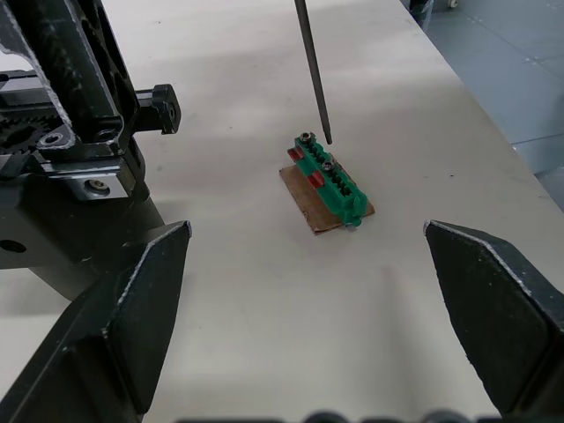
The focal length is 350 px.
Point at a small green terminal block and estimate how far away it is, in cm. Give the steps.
Location: (339, 193)
Edges: (316, 191), (341, 169)
Size in the image = sqrt((341 - 316)**2 + (191 - 169)**2) = 33 px
Actual size ~ 1.4 cm
Depth = focal length * actual size / size in the image = 350 * 1.4 / 33 = 14.8 cm
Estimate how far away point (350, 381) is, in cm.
10.5
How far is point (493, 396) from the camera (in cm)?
7.2
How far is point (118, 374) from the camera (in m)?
0.061
